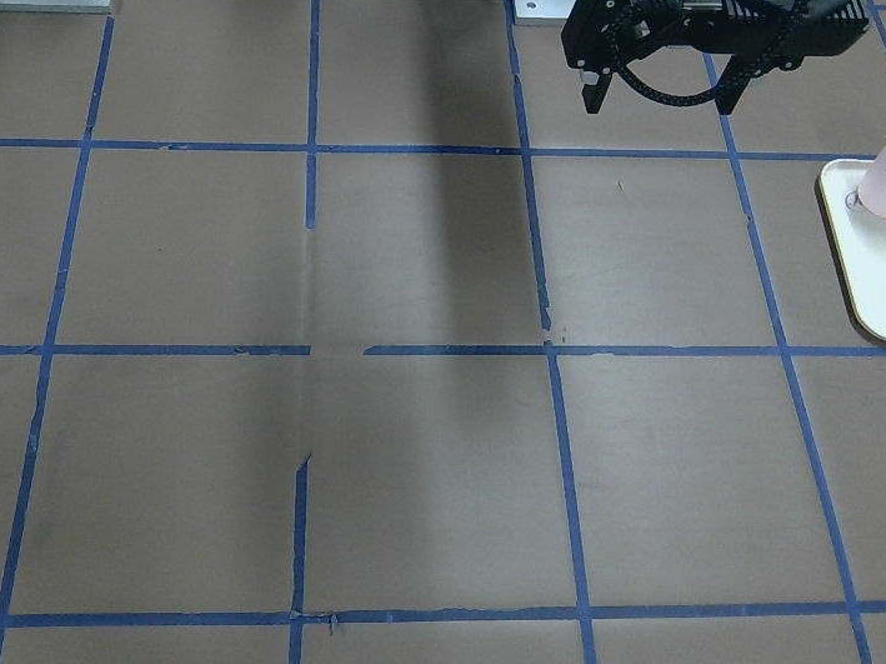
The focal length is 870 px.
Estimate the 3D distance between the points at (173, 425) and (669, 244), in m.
0.54
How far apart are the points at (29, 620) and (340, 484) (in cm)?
27.9
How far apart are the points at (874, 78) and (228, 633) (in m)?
0.95
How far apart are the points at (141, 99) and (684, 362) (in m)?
0.65
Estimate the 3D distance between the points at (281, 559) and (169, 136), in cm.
46.6
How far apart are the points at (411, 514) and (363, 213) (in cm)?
31.5
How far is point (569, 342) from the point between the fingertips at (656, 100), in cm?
33.7
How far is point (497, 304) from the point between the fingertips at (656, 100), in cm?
34.0
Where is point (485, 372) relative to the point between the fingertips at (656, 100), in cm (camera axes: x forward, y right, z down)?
25.1, -8.6, 22.9
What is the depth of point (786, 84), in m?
1.04
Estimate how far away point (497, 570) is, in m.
0.76
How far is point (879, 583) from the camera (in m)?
0.77
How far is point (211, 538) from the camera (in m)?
0.76
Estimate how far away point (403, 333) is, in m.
0.87
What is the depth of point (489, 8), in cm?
108.8
